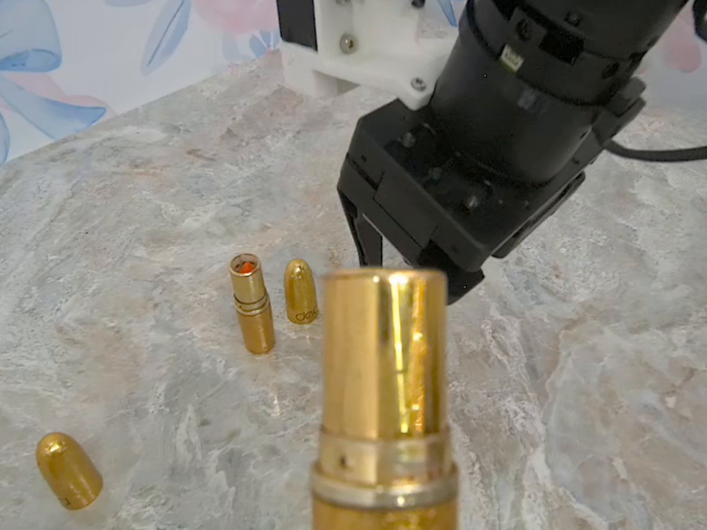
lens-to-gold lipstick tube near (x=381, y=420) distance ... 7 cm
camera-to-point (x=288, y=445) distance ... 29 cm
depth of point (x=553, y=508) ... 26 cm
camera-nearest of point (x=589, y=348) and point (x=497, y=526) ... point (x=497, y=526)
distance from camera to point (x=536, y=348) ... 33 cm
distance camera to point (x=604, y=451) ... 28 cm
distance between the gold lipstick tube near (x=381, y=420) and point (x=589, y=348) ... 30 cm
